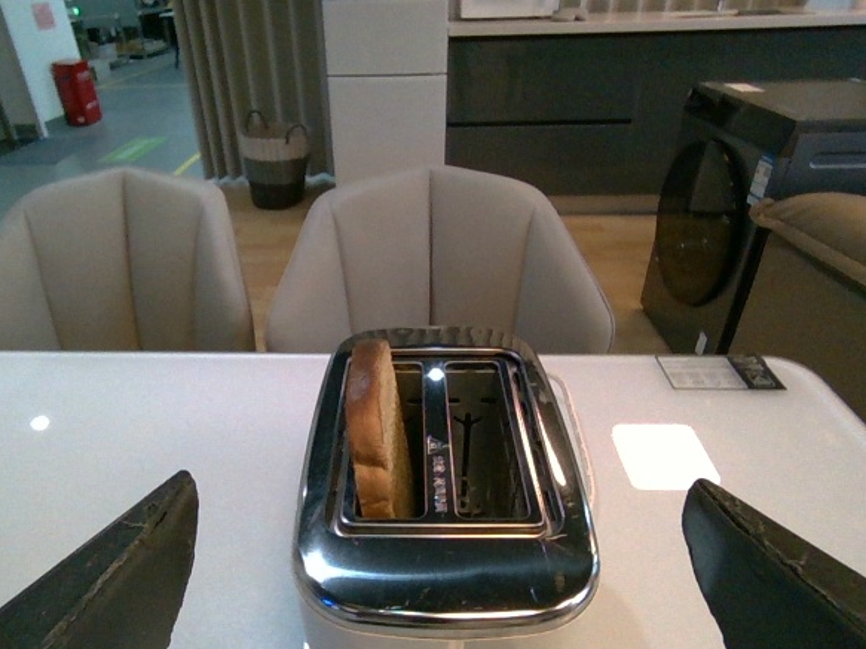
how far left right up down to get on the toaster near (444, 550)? That's 0.7 inches to the right and 5.6 inches down.
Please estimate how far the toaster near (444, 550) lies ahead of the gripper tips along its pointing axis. Still 4.7 inches.
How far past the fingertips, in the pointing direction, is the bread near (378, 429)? Approximately 6.5 inches.
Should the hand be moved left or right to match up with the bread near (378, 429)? From what I can see, left.
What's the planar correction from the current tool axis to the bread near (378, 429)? To line the gripper up with the bread near (378, 429) in its own frame, it should move 0.6 inches to the left and 4.3 inches down.
